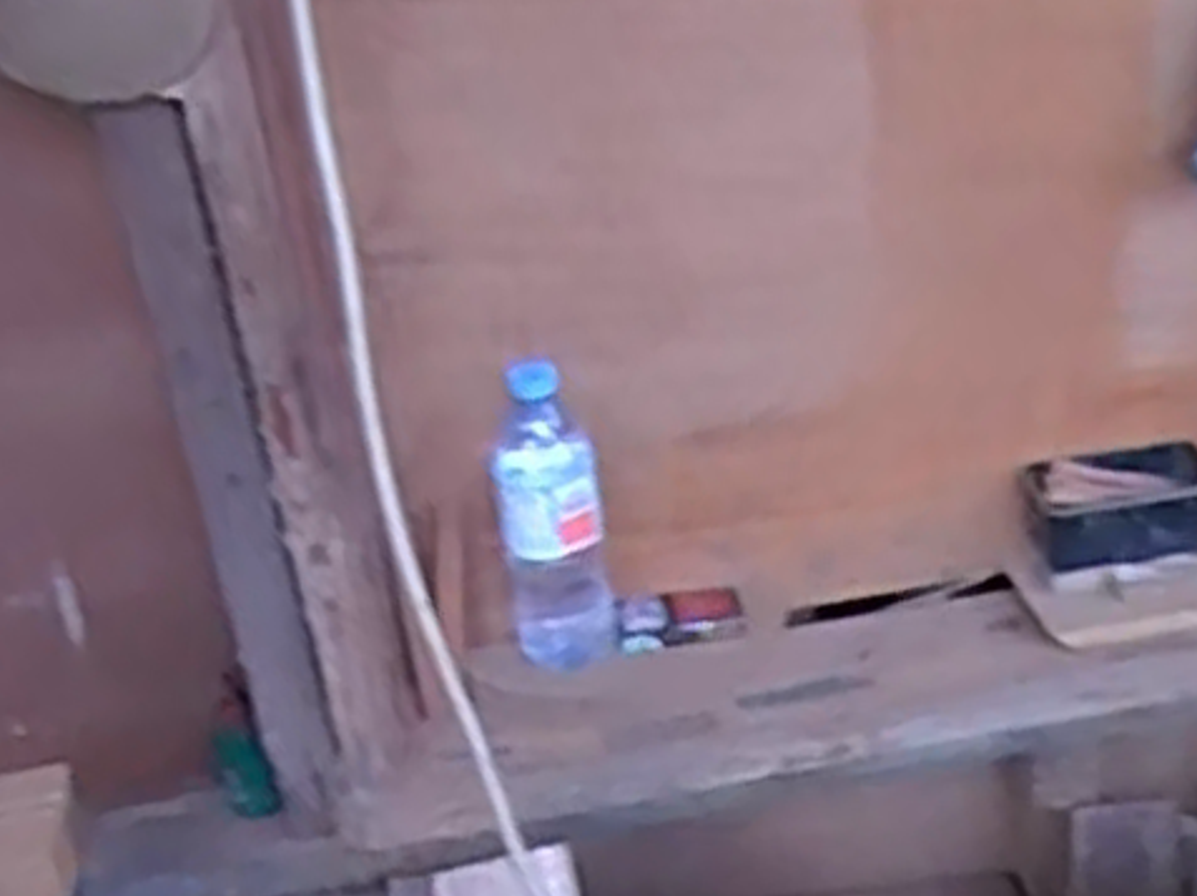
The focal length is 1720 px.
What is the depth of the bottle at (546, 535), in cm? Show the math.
Edges: (524, 359), (575, 669)
True span ≈ 22.9 cm
Span in the image = √((575 − 524)² + (669 − 359)²) = 314 px
Depth = focal length × true span / span in the image = 1720 × 22.9 / 314 = 125.4 cm
